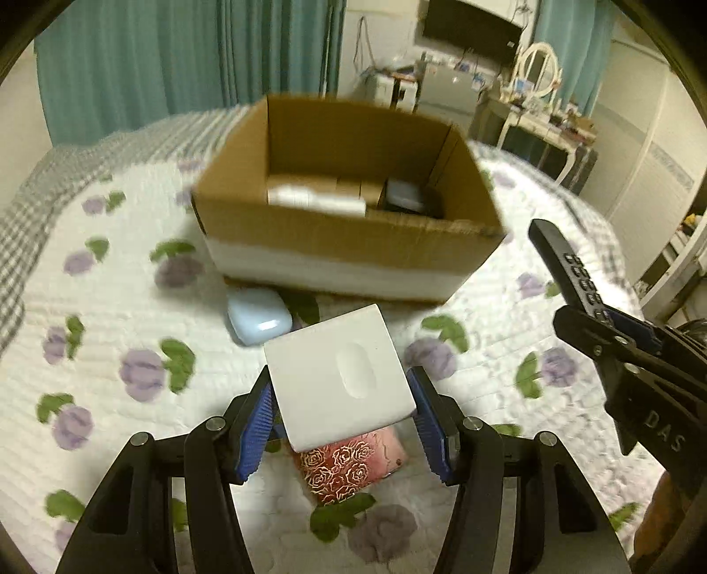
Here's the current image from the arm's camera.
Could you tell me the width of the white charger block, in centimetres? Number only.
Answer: 4.7
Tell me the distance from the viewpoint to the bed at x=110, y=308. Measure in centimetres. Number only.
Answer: 18.6
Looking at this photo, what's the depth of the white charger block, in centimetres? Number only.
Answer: 9.6
